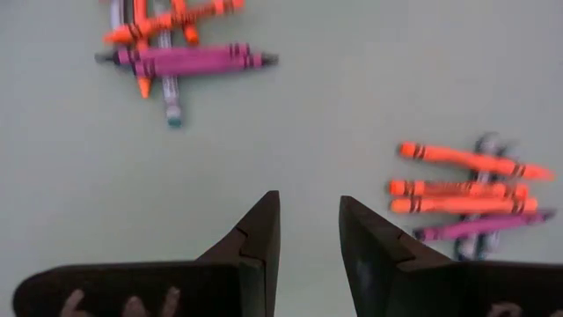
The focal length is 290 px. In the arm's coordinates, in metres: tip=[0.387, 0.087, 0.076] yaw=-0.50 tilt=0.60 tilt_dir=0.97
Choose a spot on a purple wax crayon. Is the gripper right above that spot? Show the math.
Purple wax crayon: pixel (186, 66)
Spot straight below the gripper: (295, 216)
Gap right in the image ≈ -0.066 m
Gap up in the image ≈ 0.088 m
Image right, in the arm's axes = (cos(yaw), sin(yaw)) = (cos(-0.50), sin(-0.50)) = (0.878, -0.479)
Image up, in the arm's axes = (-sin(yaw), cos(yaw)) = (0.479, 0.878)
Move = gap right × image right + gap up × image up = -0.066 × (0.878, -0.479) + 0.088 × (0.479, 0.878) = (-0.016, 0.109) m
Goal = tip + move = (0.387, 0.087) + (-0.016, 0.109) = (0.371, 0.196) m
Distance to move = √((-0.016)² + 0.109²) = 0.110 m
Lined up (within 0.02 m)? 0.110 ≥ 0.02, so no
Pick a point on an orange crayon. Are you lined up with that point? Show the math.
Orange crayon: pixel (479, 162)
Spot straight below the gripper: (295, 216)
Gap right in the image ≈ 0.115 m
Gap up in the image ≈ 0.033 m
Image right, in the arm's axes = (cos(yaw), sin(yaw)) = (cos(-0.50), sin(-0.50)) = (0.878, -0.479)
Image up, in the arm's axes = (-sin(yaw), cos(yaw)) = (0.479, 0.878)
Move = gap right × image right + gap up × image up = 0.115 × (0.878, -0.479) + 0.033 × (0.479, 0.878) = (0.117, -0.026) m
Goal = tip + move = (0.387, 0.087) + (0.117, -0.026) = (0.504, 0.061) m
Distance to move = √(0.117² + (-0.026)²) = 0.120 m
Lined up (within 0.02 m)? 0.120 ≥ 0.02, so no
